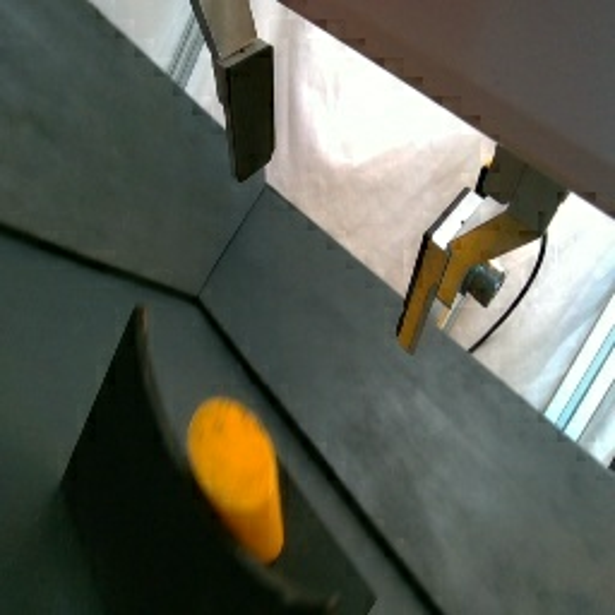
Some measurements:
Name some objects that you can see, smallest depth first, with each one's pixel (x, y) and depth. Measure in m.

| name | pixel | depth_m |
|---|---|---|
| orange cylinder | [231, 457] | 0.126 |
| black curved holder | [152, 541] | 0.139 |

